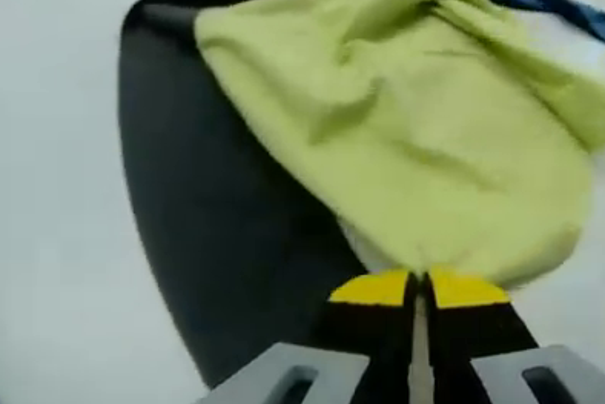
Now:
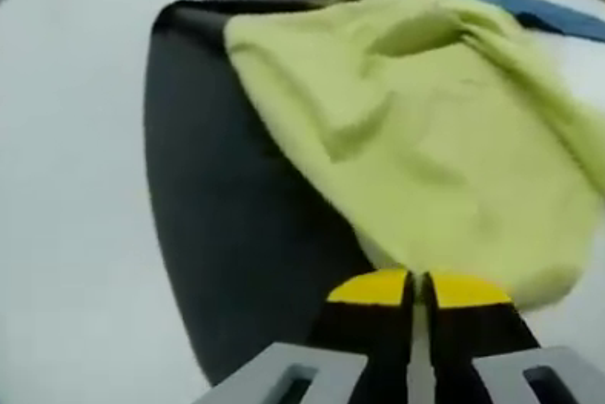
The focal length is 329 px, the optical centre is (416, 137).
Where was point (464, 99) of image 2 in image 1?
[435, 106]
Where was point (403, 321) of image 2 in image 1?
on the gripper
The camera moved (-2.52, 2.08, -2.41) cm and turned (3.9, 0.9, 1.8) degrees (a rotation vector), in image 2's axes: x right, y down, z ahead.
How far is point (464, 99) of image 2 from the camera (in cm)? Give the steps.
Match in image 1: (435, 106)
Lens distortion: small
With the camera's turn undone = (435, 106) rotated by (-3.9, -0.9, -1.8) degrees = (429, 128)
Disparity in x = 429 − 464 = -35 px
Pixels from centre = 429 − 416 = 13 px
Depth = (focal length × move right − pixels from centre × move ahead) / disparity = (329 × (-2.52) − 13 × (-2.41)) / (-35) = (-829.08 − (-31.33)) / (-35) = -797.75 / (-35) = 22.8 cm
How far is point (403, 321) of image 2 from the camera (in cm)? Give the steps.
Match in image 1: it moves with the camera, so can't triangulate
Depth ≈ 8.0 cm
